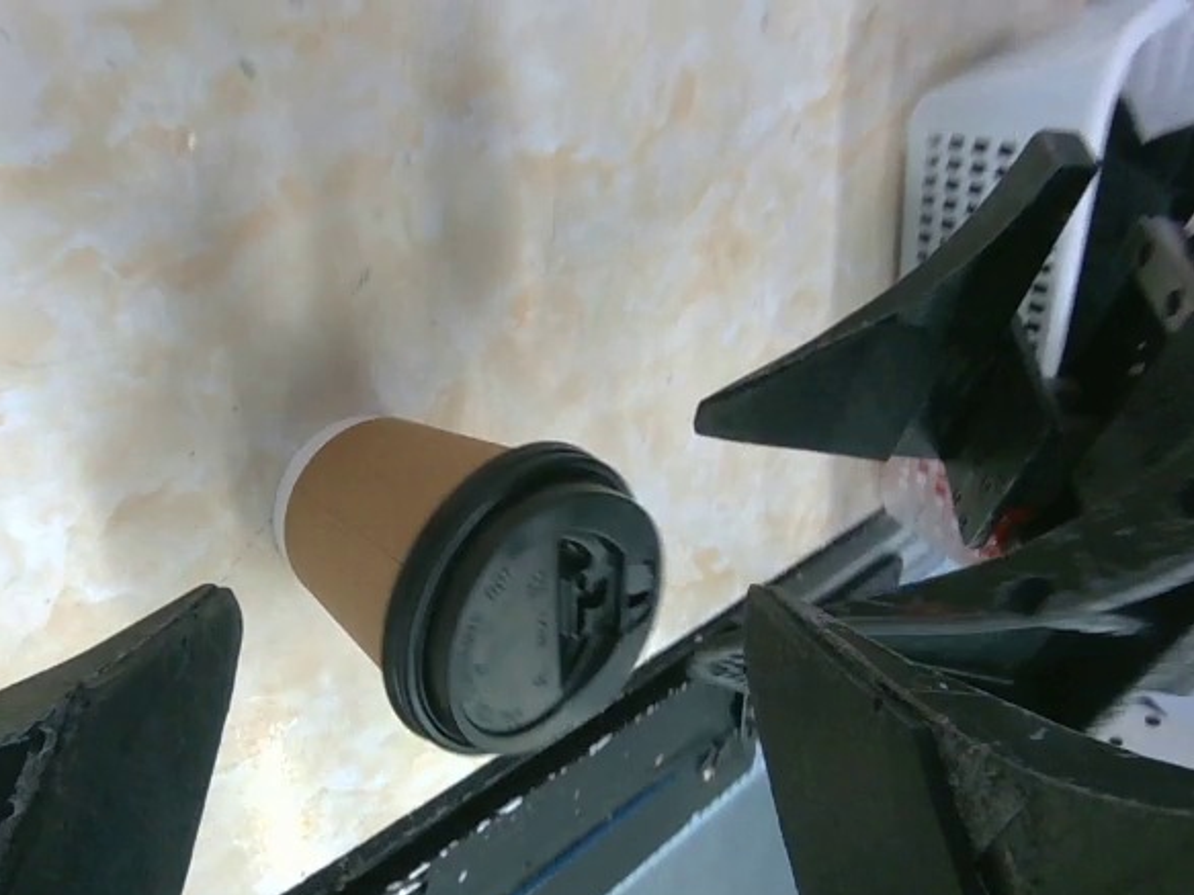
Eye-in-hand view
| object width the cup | 3.2 inches. |
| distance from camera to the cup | 8.5 inches. |
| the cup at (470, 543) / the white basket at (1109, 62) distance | 14.3 inches. |
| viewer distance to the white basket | 14.5 inches. |
